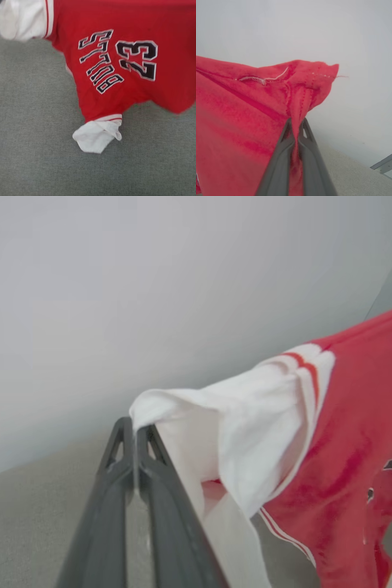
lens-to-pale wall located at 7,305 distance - 33 centimetres.
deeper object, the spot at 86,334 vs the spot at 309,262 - The spot at 309,262.
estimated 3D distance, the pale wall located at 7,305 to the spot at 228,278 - 36 centimetres.
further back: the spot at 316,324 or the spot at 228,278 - The spot at 316,324.
